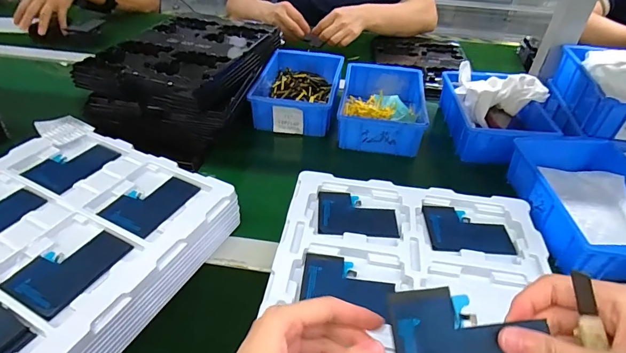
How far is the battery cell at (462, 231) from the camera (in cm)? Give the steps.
Endpoints: (422, 207), (516, 254)
True span ≈ 12.0 cm
Span in pixels = √((516 - 422)² + (254 - 207)²) = 105 px
Focal length ≈ 390 px
Distance from the camera = focal length × true span / span in pixels = 390 × 12.0 / 105 = 44.6 cm
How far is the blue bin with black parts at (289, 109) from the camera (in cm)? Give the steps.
Endpoints: (247, 94), (336, 93)
True span ≈ 16.2 cm
Span in pixels = √((336 - 247)² + (94 - 93)²) = 89 px
Distance from the camera = focal length × true span / span in pixels = 390 × 16.2 / 89 = 71.0 cm
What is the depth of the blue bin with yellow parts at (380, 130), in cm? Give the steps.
Endpoints: (383, 65), (383, 153)
True span ≈ 15.2 cm
Span in pixels = 153 - 65 = 88 px
Distance from the camera = focal length × true span / span in pixels = 390 × 15.2 / 88 = 67.4 cm
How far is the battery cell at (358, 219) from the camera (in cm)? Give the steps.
Endpoints: (318, 213), (395, 217)
True span ≈ 9.1 cm
Span in pixels = √((395 - 318)² + (217 - 213)²) = 77 px
Distance from the camera = focal length × true span / span in pixels = 390 × 9.1 / 77 = 46.1 cm
